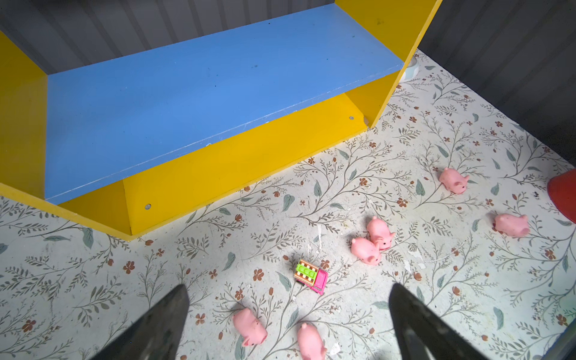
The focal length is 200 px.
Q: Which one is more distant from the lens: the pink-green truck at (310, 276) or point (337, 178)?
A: point (337, 178)
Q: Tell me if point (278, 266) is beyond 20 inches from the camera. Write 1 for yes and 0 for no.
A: 0
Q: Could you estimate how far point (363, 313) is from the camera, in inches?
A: The depth is 11.4 inches.
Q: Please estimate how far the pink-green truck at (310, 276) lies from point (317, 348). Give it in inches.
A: It's about 3.0 inches.
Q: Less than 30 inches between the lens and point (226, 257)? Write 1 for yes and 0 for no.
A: 1
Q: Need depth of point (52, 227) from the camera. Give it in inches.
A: Roughly 13.0 inches from the viewpoint.
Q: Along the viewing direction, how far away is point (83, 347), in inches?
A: The camera is 10.4 inches from point (83, 347).
